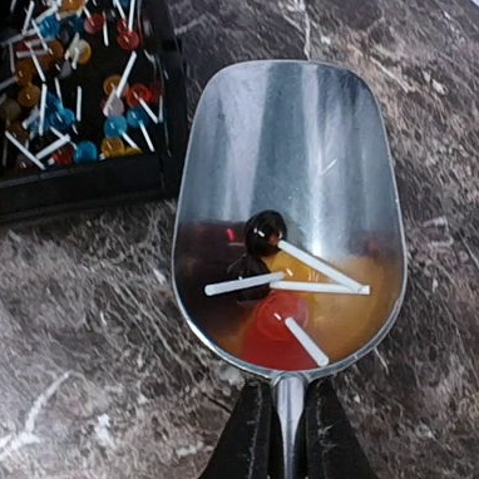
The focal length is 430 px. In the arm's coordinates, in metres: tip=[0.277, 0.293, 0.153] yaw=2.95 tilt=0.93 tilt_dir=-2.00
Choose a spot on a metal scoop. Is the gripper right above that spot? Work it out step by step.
Metal scoop: at (287, 141)
Going straight down, the gripper lands at: (286, 396)
Error right in the image ≈ 0.002 m
Error up in the image ≈ 0.074 m
Image right, in the arm's axes = (cos(yaw), sin(yaw)) = (cos(2.95), sin(2.95)) = (-0.982, 0.190)
Image up, in the arm's axes = (-sin(yaw), cos(yaw)) = (-0.190, -0.982)
Move = error right × image right + error up × image up = 0.002 × (-0.982, 0.190) + 0.074 × (-0.190, -0.982) = (-0.016, -0.072) m
Goal = tip + move = (0.277, 0.293) + (-0.016, -0.072) = (0.261, 0.221) m
Length of the move = √((-0.016)² + (-0.072)²) = 0.074 m
Lined up (within 0.02 m)? 0.074 ≥ 0.02, so no
